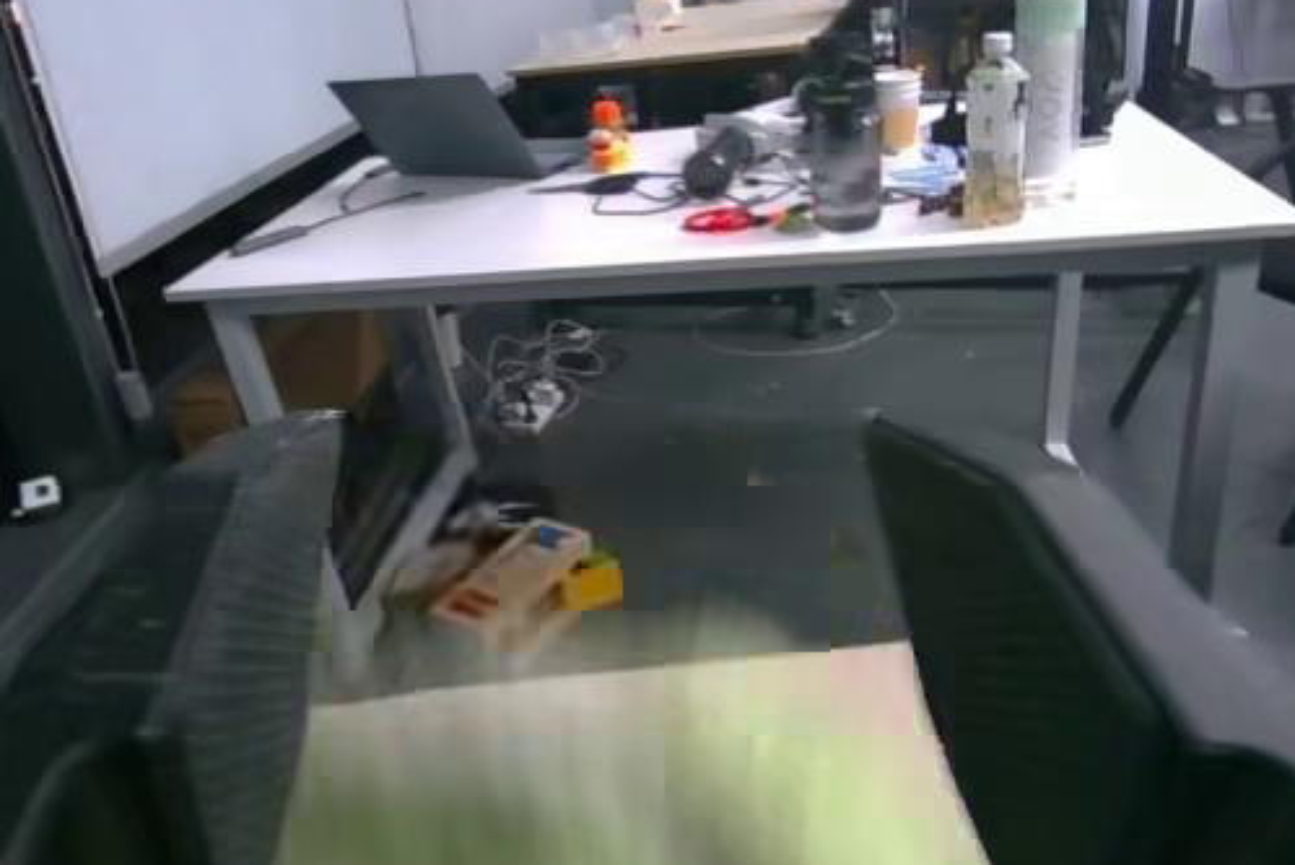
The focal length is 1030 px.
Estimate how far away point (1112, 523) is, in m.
0.07
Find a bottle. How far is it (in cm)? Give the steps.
Position in the image: (997, 102)
Edge pixels: (992, 225), (1001, 35)
Apparent size = sqrt((1001 - 992)^2 + (225 - 35)^2) = 190 px
Real size ≈ 19.3 cm
Distance = focal length * real size / apparent size = 1030 * 19.3 / 190 = 104.6 cm
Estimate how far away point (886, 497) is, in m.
0.10
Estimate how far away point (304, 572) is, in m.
0.09
